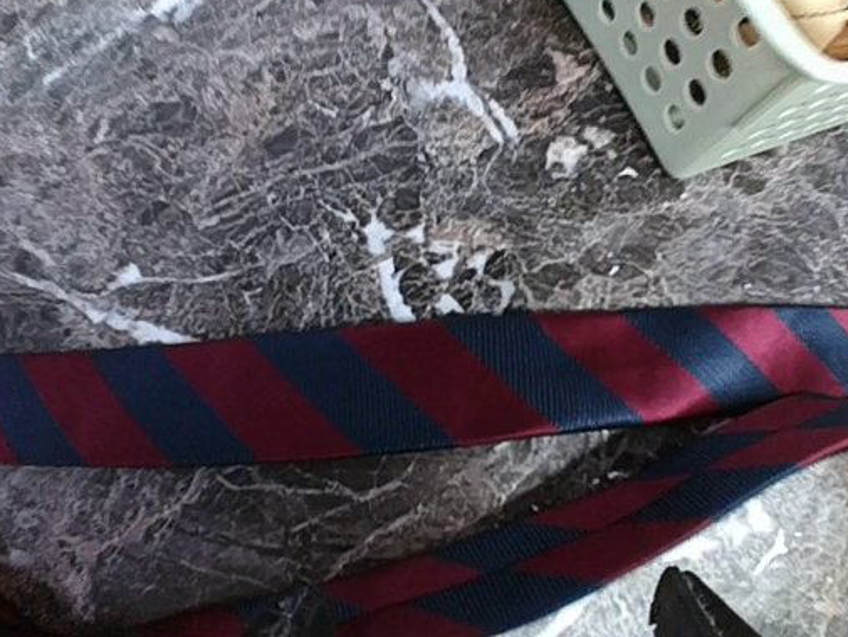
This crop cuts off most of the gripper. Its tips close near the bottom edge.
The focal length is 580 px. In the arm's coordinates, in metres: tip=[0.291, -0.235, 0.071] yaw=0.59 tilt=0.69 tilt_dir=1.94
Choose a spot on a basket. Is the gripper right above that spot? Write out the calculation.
Basket: at (721, 81)
Going straight down, the gripper lands at: (459, 556)
Error right in the image ≈ 0.065 m
Error up in the image ≈ 0.120 m
Image right, in the arm's axes = (cos(yaw), sin(yaw)) = (cos(0.59), sin(0.59)) = (0.831, 0.556)
Image up, in the arm's axes = (-sin(yaw), cos(yaw)) = (-0.556, 0.831)
Move = error right · image right + error up · image up = 0.065 · (0.831, 0.556) + 0.120 · (-0.556, 0.831) = (-0.013, 0.136) m
Target = tip + move = (0.291, -0.235) + (-0.013, 0.136) = (0.278, -0.099) m
Distance to move = √((-0.013)² + 0.136²) = 0.137 m
Lined up (within 0.02 m)? 0.137 ≥ 0.02, so no
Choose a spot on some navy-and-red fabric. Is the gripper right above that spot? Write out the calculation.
Navy-and-red fabric: at (449, 384)
Going straight down, the gripper lands at: (459, 556)
Error right in the image ≈ -0.002 m
Error up in the image ≈ 0.047 m
Image right, in the arm's axes = (cos(yaw), sin(yaw)) = (cos(0.59), sin(0.59)) = (0.831, 0.556)
Image up, in the arm's axes = (-sin(yaw), cos(yaw)) = (-0.556, 0.831)
Move = error right · image right + error up · image up = -0.002 · (0.831, 0.556) + 0.047 · (-0.556, 0.831) = (-0.028, 0.038) m
Target = tip + move = (0.291, -0.235) + (-0.028, 0.038) = (0.263, -0.197) m
Distance to move = √((-0.028)² + 0.038²) = 0.047 m
Lined up (within 0.02 m)? 0.047 ≥ 0.02, so no
